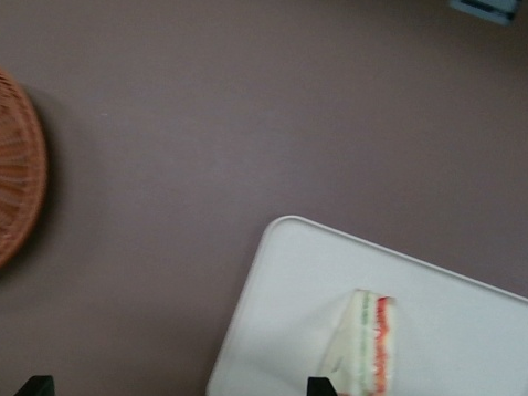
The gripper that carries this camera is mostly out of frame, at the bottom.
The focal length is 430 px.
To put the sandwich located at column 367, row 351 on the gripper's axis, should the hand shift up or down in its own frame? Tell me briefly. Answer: You'd move down.
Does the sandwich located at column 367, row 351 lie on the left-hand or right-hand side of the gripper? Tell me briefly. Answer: From what I can see, right.
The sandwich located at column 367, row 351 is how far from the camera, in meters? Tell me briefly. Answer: The depth is 0.462 metres.
